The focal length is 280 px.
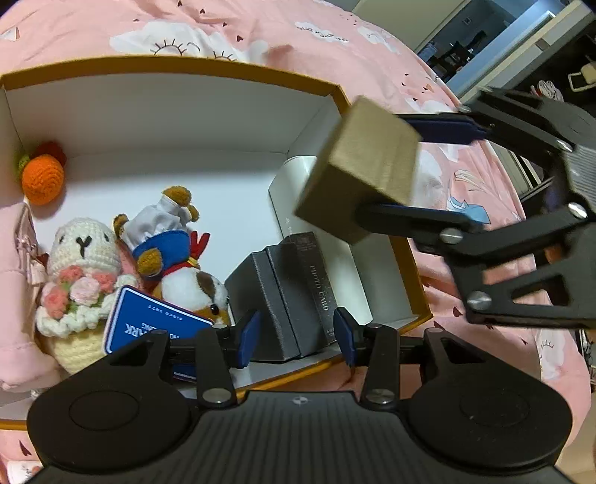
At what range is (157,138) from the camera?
0.726ft

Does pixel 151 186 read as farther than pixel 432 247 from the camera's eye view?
Yes

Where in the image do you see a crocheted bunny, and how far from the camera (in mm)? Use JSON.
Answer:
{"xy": [80, 268], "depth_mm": 128}

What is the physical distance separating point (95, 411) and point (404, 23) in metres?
2.587

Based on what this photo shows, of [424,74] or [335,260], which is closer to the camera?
[335,260]

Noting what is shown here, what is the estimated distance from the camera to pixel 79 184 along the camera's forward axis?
0.188 metres

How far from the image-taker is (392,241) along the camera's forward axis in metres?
0.200

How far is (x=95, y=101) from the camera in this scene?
0.489ft

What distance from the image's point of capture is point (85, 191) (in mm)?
191

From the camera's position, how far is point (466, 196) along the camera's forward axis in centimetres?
36.5

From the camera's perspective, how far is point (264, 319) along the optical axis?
17.1cm

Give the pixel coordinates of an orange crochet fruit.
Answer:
(42, 179)

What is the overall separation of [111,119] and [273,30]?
28.4 centimetres

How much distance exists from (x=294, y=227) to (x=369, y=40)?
2.869ft

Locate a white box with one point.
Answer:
(298, 186)

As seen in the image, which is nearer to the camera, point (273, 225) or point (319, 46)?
point (273, 225)

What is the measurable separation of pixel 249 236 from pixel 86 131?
183 millimetres

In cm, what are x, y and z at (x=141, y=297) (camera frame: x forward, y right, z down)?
(12.8, -8.3, 2.6)

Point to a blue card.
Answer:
(149, 328)

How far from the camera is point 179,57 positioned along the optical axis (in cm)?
14.9

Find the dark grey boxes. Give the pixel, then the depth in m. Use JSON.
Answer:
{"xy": [283, 294], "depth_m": 0.176}

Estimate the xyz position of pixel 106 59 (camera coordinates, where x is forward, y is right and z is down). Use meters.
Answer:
(0.121, -0.132, -0.129)
